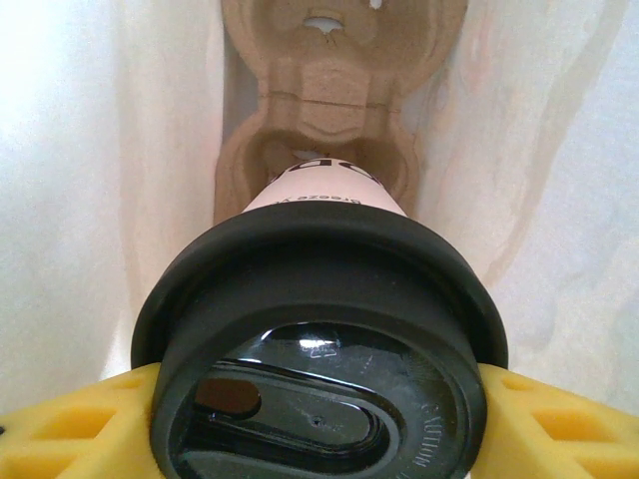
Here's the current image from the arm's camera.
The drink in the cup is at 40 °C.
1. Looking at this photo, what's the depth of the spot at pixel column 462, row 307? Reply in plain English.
Roughly 9 centimeters from the viewpoint.
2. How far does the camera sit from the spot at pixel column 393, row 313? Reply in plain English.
The spot at pixel column 393, row 313 sits about 7 centimeters away.
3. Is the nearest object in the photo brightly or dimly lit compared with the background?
Dimly lit
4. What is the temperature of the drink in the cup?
The drink in the cup is at 40 °C.
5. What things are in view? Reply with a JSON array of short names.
["cup with black lid", "brown cardboard drink carrier", "yellow gripper fingers", "pale stained surface"]
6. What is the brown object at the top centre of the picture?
It is a molded cardboard drink carrier.
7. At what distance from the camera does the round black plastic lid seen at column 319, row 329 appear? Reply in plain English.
Roughly 7 centimeters.
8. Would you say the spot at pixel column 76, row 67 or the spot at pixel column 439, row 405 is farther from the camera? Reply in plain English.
Farther: the spot at pixel column 76, row 67
